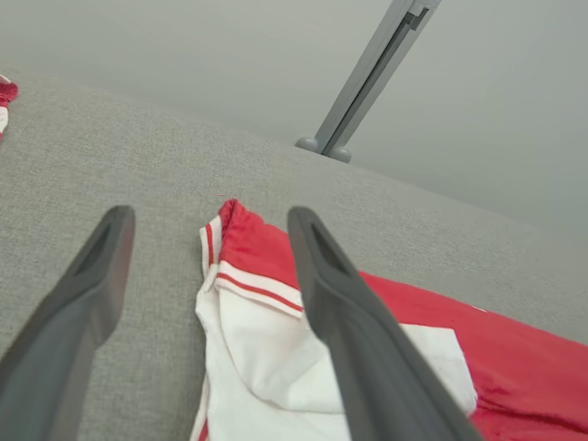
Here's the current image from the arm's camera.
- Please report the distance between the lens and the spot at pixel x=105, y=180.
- 11 in.
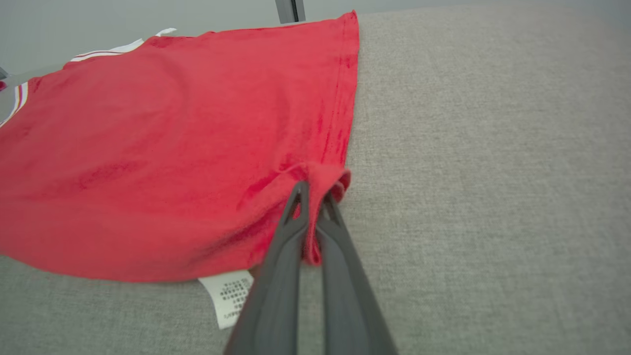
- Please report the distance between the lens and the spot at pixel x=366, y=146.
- 6 in.
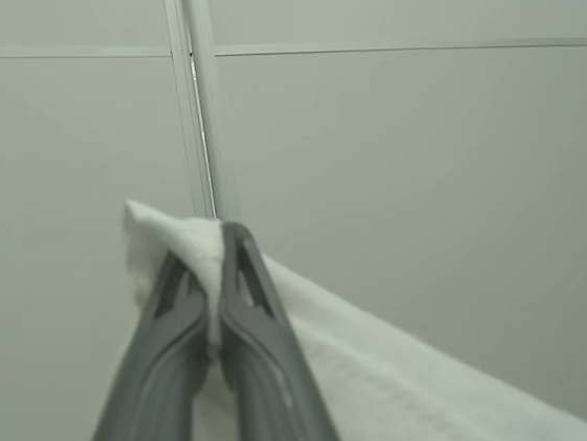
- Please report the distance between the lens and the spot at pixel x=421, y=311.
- 35 in.
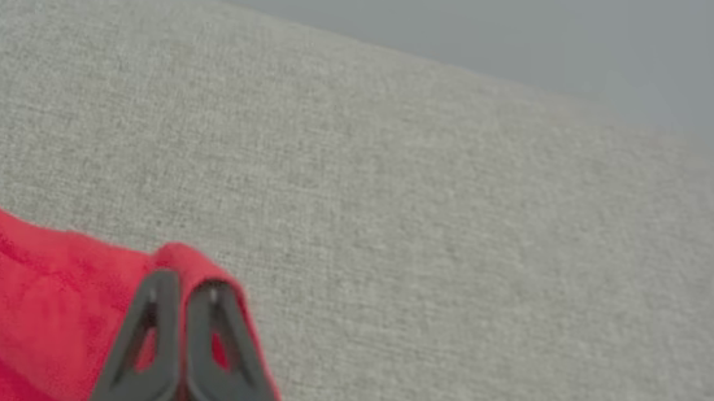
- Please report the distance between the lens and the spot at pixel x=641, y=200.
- 11 in.
